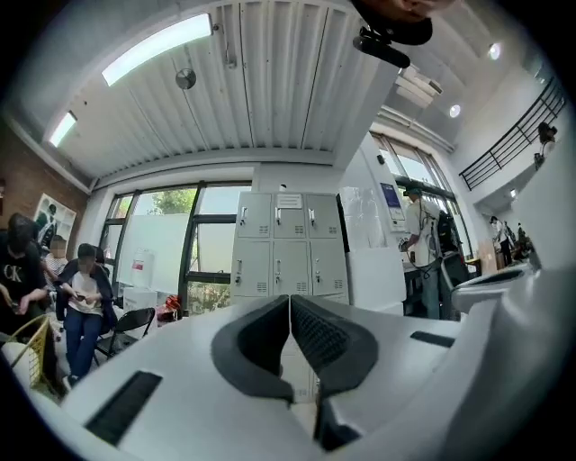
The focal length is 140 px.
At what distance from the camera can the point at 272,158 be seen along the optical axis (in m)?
1.777

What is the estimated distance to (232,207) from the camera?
1.892 m

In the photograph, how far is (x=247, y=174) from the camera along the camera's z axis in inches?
75.73

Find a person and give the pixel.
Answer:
(420, 230)

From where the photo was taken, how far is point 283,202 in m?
1.151

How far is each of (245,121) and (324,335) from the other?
201.3 cm

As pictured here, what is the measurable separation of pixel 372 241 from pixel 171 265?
2.402 m

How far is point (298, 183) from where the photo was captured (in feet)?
5.804

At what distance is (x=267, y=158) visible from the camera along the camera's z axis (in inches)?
70.42

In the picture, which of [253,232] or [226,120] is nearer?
[253,232]

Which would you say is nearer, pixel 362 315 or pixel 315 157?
pixel 362 315

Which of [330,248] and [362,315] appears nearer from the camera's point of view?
[362,315]

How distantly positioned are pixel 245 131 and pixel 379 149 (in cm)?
258.6

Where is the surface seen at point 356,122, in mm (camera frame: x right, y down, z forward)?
(759, -1191, 1185)

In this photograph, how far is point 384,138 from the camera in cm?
289.2

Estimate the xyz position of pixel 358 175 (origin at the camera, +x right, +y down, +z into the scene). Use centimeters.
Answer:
(111.9, -87.5, 194.4)

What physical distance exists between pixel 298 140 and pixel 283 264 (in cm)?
172.3

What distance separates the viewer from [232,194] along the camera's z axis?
1.965m
